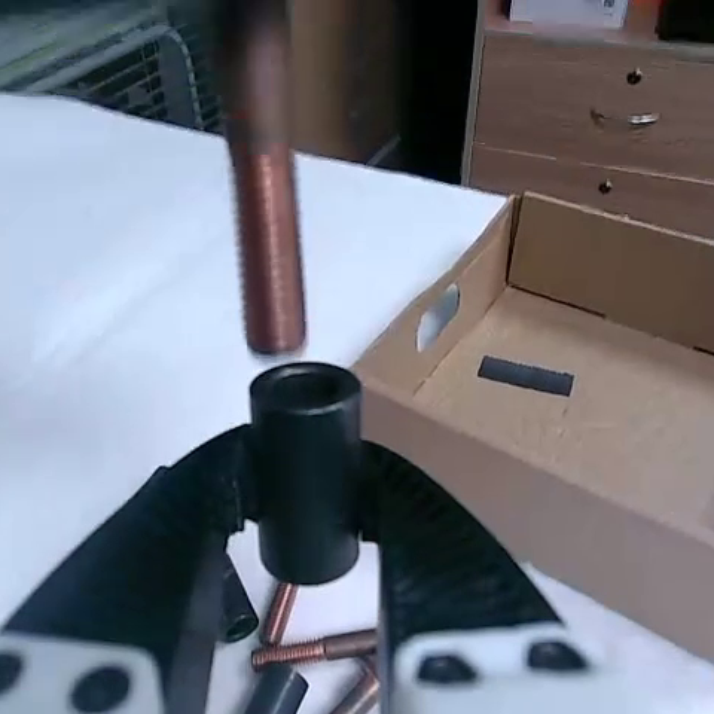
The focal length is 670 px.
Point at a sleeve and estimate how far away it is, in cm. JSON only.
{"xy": [307, 469], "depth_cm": 12.2}
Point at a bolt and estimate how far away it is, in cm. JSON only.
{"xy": [262, 223], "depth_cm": 10.4}
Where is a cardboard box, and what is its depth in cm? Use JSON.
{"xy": [542, 493], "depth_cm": 26.2}
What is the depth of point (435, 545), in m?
0.102
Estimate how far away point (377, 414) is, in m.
0.294
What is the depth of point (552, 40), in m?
1.270
